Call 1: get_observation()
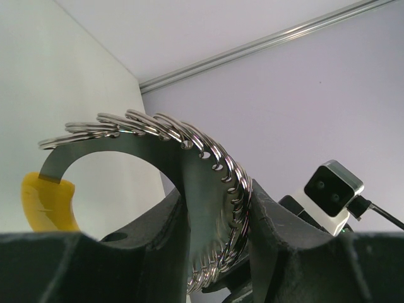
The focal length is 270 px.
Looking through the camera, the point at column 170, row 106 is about 0.93 m away.
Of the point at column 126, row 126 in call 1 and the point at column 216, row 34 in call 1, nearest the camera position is the point at column 126, row 126 in call 1.
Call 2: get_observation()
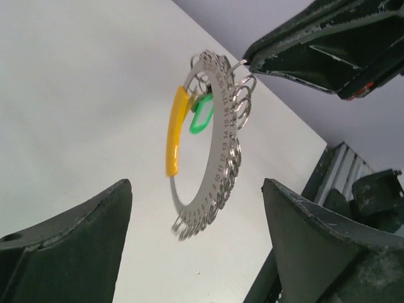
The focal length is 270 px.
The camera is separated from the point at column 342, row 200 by 0.56 m.
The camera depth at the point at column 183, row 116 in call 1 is 0.91 m.
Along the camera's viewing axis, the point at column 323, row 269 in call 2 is 0.08 m out.
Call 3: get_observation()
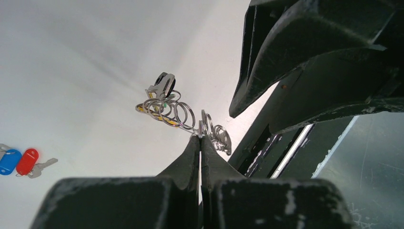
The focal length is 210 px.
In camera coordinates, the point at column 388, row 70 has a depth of 0.09 m.
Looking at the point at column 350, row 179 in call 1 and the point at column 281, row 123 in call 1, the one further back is the point at column 281, row 123 in call 1.
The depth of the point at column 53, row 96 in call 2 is 0.40 m.
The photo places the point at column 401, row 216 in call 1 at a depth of 0.70 m.
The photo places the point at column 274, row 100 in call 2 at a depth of 0.71 m.
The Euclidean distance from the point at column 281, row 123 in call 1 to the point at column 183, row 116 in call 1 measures 0.32 m.
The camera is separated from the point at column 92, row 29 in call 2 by 0.54 m.
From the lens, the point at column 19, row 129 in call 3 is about 0.32 m away.
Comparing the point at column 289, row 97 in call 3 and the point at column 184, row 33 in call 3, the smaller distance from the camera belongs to the point at column 289, row 97 in call 3.
